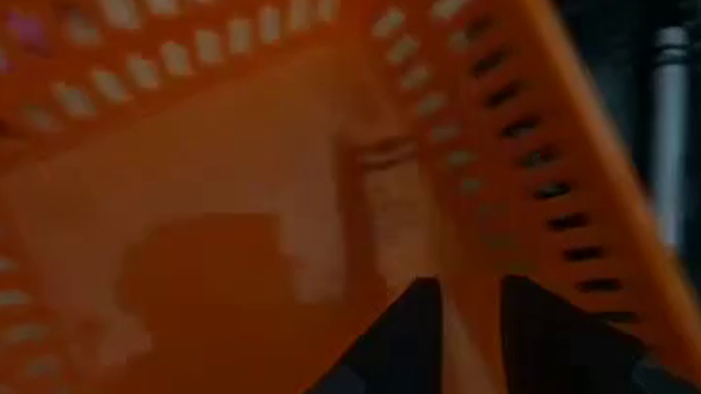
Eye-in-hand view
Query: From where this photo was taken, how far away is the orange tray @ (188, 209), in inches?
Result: I'd say 5.7 in.
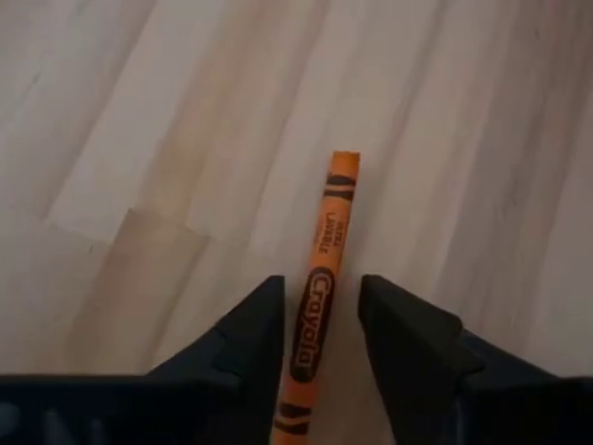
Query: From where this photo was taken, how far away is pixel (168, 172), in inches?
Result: I'd say 4.3 in.
